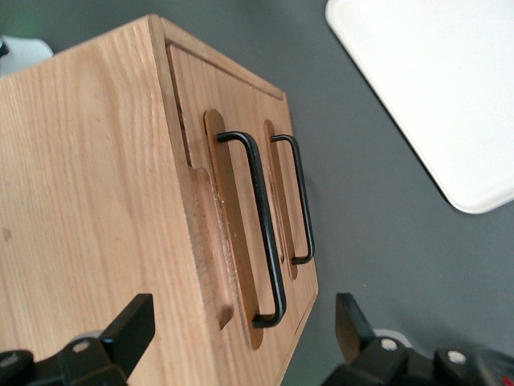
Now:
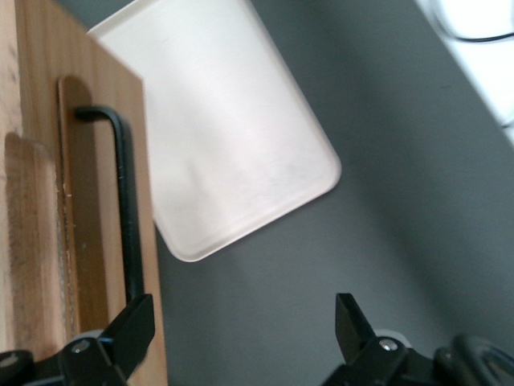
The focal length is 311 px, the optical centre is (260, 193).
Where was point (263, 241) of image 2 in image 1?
out of view
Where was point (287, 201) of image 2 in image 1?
out of view
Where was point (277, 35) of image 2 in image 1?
out of view
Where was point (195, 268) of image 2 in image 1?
[473, 218]
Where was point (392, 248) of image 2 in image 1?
out of view
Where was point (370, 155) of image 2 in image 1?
out of view
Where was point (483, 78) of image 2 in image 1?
out of view
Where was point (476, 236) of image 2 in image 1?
out of view
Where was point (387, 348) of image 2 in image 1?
on the gripper
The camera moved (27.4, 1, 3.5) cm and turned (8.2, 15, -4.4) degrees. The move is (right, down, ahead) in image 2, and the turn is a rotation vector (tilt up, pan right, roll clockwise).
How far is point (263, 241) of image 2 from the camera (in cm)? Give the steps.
In image 1: out of view, so can't triangulate
Estimated depth ≈ 44.8 cm
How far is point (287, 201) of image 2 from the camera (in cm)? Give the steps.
In image 1: out of view, so can't triangulate
Estimated depth ≈ 44.5 cm
